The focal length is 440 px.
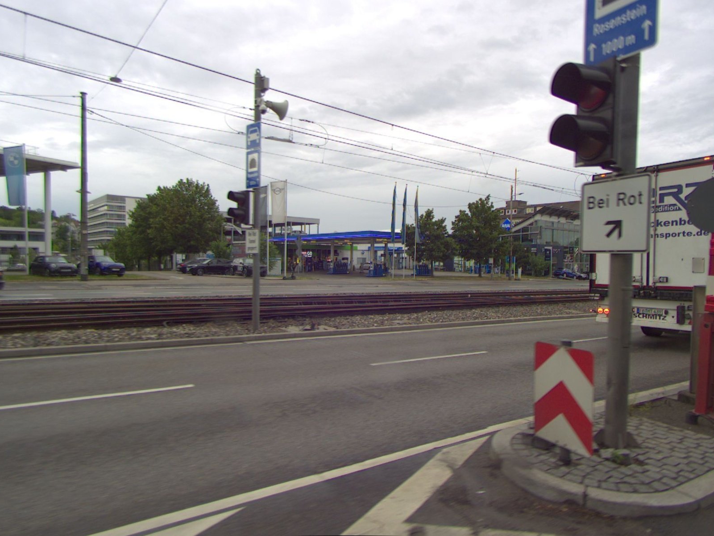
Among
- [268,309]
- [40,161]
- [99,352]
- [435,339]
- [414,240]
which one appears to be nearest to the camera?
[99,352]

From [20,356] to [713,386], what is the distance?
9.99m

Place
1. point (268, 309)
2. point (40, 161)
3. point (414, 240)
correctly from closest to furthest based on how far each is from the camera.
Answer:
1. point (268, 309)
2. point (40, 161)
3. point (414, 240)

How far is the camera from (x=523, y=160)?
3941mm

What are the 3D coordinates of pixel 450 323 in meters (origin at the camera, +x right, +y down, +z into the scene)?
(2.91, 1.66, 13.78)

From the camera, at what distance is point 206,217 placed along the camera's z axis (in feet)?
186

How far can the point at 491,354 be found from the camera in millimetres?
8653

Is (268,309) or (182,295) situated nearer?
(268,309)

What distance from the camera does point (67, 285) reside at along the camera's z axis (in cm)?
2337

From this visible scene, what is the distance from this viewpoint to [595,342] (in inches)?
412

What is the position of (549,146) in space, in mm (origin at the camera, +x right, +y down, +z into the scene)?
(1704, -1037, 3931)

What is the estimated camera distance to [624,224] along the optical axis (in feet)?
11.6

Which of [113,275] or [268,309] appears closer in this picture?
[268,309]

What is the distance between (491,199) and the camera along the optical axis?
57087 mm

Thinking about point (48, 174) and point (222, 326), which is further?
point (48, 174)

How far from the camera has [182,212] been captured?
5446 cm

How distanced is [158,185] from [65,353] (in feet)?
193

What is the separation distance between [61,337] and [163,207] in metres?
56.4

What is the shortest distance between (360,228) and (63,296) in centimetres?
3928

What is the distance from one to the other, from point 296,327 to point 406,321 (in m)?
3.38

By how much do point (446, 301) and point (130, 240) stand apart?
202 feet

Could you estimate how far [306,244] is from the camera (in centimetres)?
7949

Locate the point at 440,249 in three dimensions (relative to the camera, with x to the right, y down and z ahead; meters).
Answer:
(9.39, -2.02, 49.83)
